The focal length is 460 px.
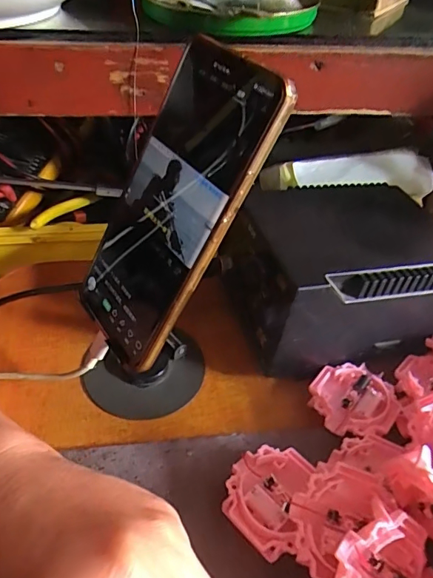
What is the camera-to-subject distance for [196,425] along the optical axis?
0.962 feet

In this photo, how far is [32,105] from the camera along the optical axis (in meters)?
0.304

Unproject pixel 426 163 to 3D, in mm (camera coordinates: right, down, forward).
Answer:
(190, -114, 418)

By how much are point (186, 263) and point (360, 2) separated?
29.2cm

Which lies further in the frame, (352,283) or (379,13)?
(379,13)

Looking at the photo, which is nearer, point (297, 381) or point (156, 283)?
point (156, 283)

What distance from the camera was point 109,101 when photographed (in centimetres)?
30.9

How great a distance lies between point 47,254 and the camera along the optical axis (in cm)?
42.0

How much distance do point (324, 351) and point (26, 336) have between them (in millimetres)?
213

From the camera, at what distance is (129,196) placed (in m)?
0.255

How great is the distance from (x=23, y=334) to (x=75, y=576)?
23.3 centimetres

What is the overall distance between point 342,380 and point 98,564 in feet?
0.706

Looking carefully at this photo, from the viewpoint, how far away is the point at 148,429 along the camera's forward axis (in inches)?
11.30

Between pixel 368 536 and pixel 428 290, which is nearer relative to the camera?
pixel 368 536

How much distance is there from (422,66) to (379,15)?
0.219 ft

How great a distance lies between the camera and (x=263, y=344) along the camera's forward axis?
31.1 cm

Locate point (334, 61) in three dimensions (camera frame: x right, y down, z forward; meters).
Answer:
(0.084, -0.163, 0.324)

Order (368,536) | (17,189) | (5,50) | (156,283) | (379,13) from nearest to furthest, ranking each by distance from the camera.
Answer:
(368,536)
(156,283)
(5,50)
(379,13)
(17,189)

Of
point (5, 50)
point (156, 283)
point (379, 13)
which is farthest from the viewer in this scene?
point (379, 13)

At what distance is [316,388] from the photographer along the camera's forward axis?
1.005 ft

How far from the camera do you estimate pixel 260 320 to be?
0.315m

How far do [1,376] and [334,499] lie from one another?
0.211 metres

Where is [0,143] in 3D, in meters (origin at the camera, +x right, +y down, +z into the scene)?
(-0.228, -0.153, 0.468)
